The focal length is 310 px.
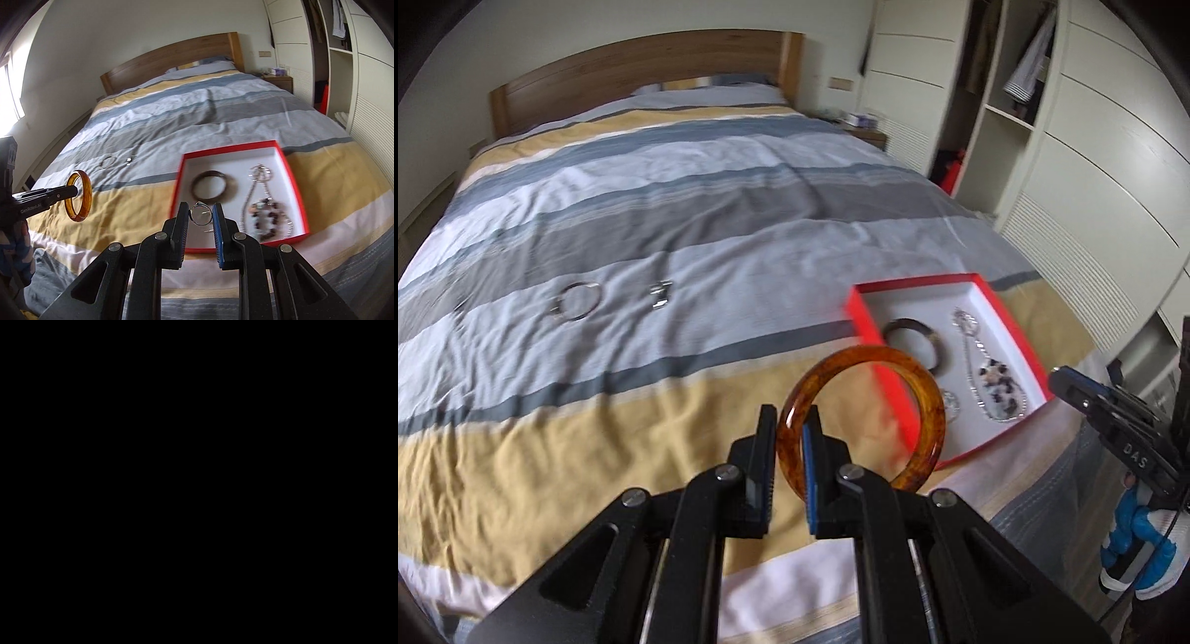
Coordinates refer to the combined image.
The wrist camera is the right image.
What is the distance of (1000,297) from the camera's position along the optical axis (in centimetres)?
38.9

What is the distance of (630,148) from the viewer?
0.715 metres

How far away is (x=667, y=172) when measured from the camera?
56.5 cm

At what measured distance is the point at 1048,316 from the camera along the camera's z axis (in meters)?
0.378

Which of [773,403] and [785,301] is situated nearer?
[773,403]

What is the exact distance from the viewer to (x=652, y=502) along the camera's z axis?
0.064m

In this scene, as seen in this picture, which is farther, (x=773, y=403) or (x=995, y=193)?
(x=995, y=193)

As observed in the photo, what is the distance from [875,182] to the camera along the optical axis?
60.1 centimetres

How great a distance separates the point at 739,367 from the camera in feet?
0.929

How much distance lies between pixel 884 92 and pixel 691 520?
212.5 centimetres

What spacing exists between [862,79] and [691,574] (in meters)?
2.344

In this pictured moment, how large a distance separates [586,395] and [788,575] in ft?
0.770

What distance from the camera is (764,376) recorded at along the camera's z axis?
0.921 ft

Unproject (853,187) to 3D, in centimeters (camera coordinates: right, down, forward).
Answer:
(12.8, -30.1, 56.7)

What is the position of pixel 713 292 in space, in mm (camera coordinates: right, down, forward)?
(-89, -48, 342)

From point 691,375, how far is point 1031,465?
368 mm

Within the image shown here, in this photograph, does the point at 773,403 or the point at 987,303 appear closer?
the point at 773,403
